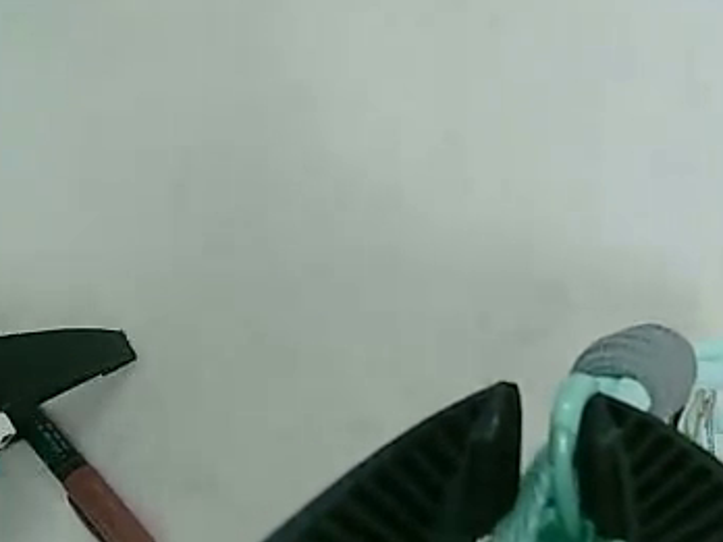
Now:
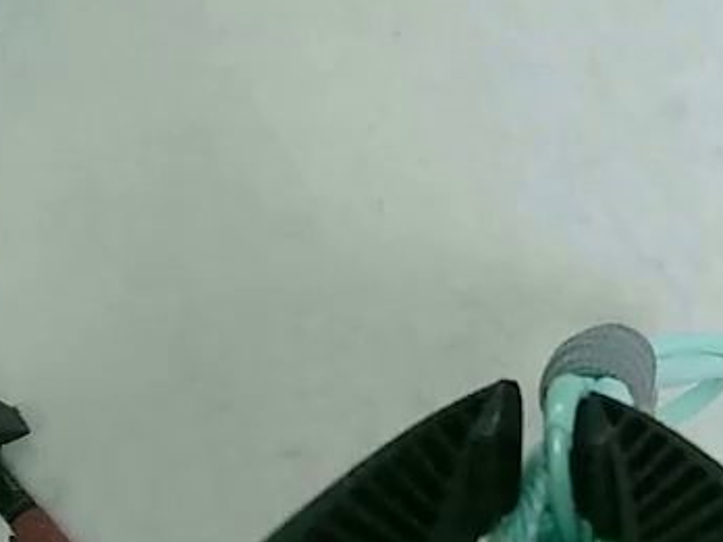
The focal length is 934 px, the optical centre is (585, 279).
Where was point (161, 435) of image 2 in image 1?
[228, 398]
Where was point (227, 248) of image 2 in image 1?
[310, 219]
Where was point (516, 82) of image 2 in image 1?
[611, 78]
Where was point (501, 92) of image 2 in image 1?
[596, 88]
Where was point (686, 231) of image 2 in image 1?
out of view
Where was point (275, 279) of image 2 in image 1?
[355, 254]
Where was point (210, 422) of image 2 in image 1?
[279, 390]
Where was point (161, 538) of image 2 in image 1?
[219, 501]
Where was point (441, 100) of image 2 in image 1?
[535, 91]
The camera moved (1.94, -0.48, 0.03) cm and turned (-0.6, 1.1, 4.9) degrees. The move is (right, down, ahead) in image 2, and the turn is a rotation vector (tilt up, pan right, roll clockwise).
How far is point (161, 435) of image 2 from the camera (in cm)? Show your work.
In image 1: (228, 398)
Lens distortion: small
With the camera's turn undone = (228, 398) rotated by (0.6, -1.1, -4.9) degrees = (219, 420)
Shift in x = 219 − 161 = 58 px
Pixels from centre = 219 − 585 = -366 px
Depth = (focal length × move right − pixels from centre × move ahead) / shift = (934 × 1.94 − (-366) × 0.03) / 58 = (1811.96 − (-10.98)) / 58 = 1822.94 / 58 = 31.4 cm
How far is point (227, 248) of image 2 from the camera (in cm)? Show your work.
In image 1: (310, 219)
Lens distortion: small
With the camera's turn undone = (310, 219) rotated by (0.6, -1.1, -4.9) degrees = (286, 233)
Shift in x = 286 − 227 = 59 px
Pixels from centre = 286 − 585 = -299 px
Depth = (focal length × move right − pixels from centre × move ahead) / shift = (934 × 1.94 − (-299) × 0.03) / 59 = (1811.96 − (-8.97)) / 59 = 1820.93 / 59 = 30.9 cm
